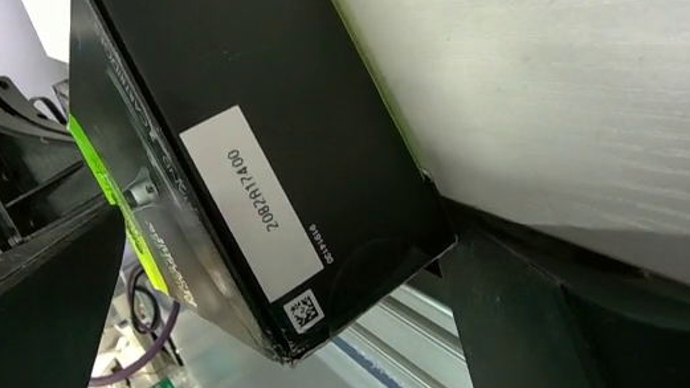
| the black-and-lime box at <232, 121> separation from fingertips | 2in |
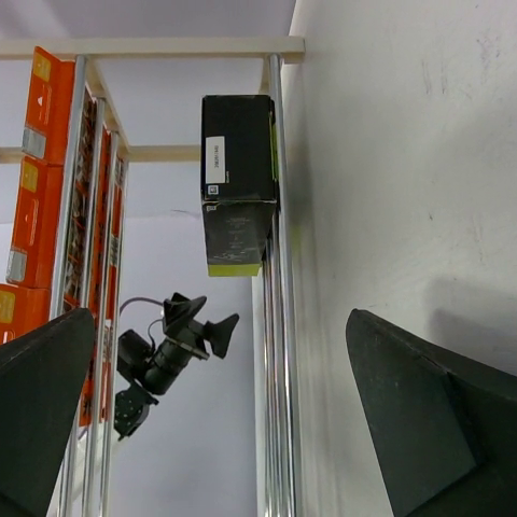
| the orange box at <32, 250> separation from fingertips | 8in |
